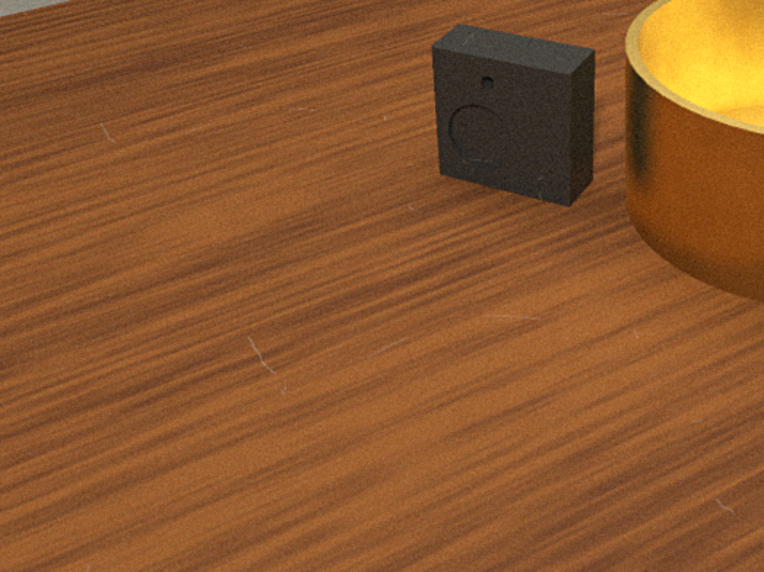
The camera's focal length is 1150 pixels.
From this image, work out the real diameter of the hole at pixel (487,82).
0.6 cm
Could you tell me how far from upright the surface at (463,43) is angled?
90°
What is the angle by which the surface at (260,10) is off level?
0°
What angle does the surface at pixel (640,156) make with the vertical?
2°
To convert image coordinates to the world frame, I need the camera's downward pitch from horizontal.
36°
